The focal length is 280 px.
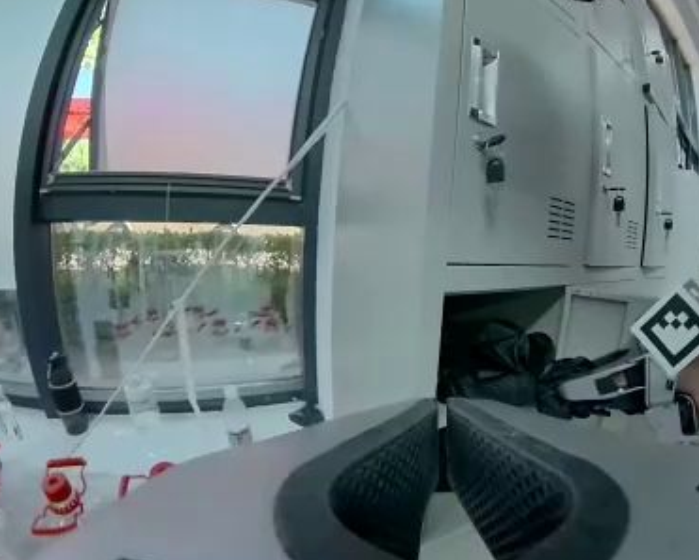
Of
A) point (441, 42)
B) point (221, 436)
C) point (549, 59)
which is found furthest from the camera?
point (221, 436)

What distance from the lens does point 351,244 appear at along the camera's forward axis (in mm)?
543

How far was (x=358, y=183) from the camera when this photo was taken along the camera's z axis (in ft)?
1.629

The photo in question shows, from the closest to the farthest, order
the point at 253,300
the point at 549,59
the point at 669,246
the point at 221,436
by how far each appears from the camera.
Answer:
1. the point at 549,59
2. the point at 669,246
3. the point at 221,436
4. the point at 253,300

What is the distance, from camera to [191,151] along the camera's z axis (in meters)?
0.927

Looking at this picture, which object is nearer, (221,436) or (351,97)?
(351,97)

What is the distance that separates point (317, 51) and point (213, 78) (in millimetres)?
377

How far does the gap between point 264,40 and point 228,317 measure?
1.000 metres

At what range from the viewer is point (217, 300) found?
0.997 metres

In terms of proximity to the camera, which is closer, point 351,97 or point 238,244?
point 351,97

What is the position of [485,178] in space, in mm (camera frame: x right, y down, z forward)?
(148, -117, 282)

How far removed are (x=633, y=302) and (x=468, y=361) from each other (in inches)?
10.97

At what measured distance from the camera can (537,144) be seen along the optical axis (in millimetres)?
294

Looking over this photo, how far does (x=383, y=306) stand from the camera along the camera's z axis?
393 mm

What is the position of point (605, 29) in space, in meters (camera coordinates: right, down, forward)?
(0.481, -0.530, 0.296)

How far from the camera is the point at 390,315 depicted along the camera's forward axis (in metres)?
0.370

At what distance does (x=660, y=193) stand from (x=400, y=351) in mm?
781

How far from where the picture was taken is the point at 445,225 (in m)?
0.281

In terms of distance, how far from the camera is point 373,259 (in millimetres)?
424

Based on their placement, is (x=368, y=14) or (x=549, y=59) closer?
(x=549, y=59)

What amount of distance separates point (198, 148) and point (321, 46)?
549 mm

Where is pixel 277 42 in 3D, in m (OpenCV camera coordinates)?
(-0.322, -0.859, 0.894)

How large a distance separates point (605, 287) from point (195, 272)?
1.138m
